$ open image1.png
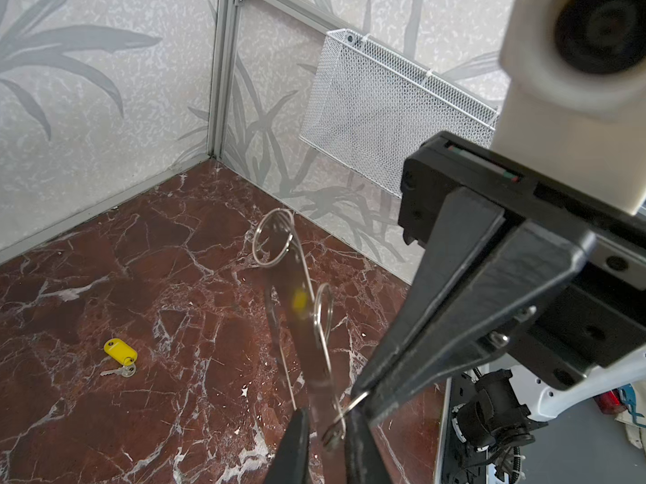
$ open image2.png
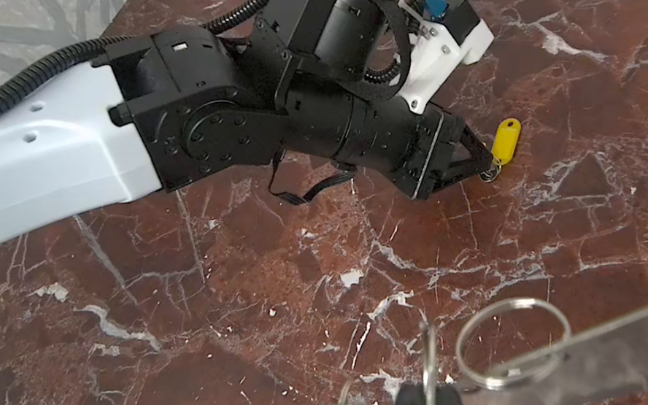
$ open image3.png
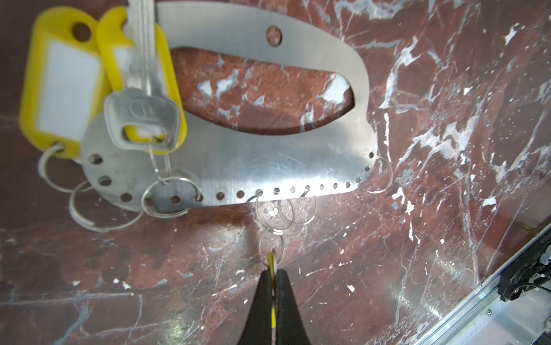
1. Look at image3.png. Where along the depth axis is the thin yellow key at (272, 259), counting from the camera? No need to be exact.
12 cm
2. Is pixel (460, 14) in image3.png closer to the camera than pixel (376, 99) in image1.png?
yes
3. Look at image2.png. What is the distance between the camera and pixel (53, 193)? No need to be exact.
27 cm
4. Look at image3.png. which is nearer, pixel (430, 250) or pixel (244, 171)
pixel (244, 171)
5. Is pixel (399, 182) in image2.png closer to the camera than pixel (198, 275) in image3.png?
no
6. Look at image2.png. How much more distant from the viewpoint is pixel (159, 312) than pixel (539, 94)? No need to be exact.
10 cm
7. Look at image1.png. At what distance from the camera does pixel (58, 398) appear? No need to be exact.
37 cm
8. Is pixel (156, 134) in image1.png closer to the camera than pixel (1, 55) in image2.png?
yes
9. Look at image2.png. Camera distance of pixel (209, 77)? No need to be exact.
28 cm
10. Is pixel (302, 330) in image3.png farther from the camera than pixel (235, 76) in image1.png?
no
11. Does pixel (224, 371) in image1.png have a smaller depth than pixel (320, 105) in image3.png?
no
